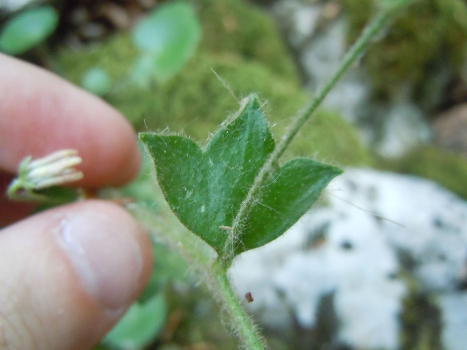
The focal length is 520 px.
The depth of the blurred green leaf at <96, 81> is six inches.
The actual distance between the small white flower at <44, 174> and the blurred green leaf at <96, 81> is close to three inches.
The distance from the camera to the small white flower is three inches.
